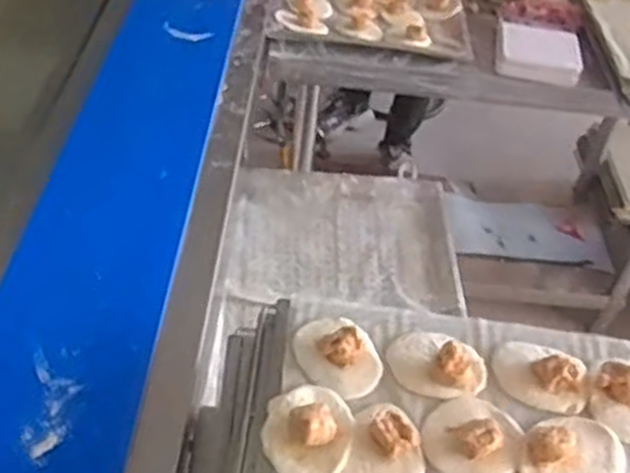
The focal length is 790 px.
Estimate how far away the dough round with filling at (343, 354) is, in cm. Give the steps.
Endpoints: (295, 358), (381, 358)
Real size ≈ 8.7 cm
Apparent size = 381 − 295 = 86 px
Depth = focal length × real size ÷ apparent size = 790 × 8.7 ÷ 86 = 79.9 cm
